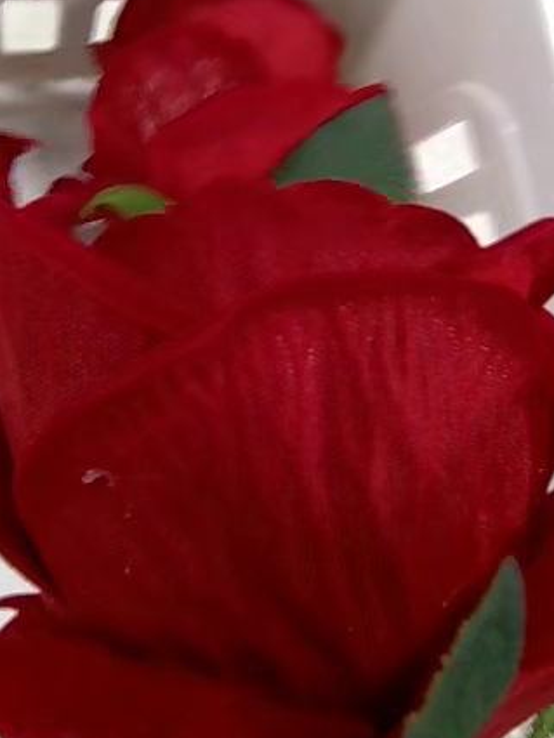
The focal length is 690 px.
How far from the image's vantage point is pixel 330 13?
0.20 meters

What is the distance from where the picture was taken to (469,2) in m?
0.17

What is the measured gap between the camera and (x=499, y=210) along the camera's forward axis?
0.576ft

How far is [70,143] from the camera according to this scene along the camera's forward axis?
21.6 centimetres

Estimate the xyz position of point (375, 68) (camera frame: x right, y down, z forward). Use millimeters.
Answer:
(29, -89, 201)

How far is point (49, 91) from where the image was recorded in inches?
8.13

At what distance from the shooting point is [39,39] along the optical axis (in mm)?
183

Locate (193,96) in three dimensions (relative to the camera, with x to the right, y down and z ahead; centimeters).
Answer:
(-1.8, -6.0, 15.1)

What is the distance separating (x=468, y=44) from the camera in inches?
6.63

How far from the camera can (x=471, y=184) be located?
0.18m

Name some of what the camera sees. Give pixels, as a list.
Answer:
- big red rose (287, 502)
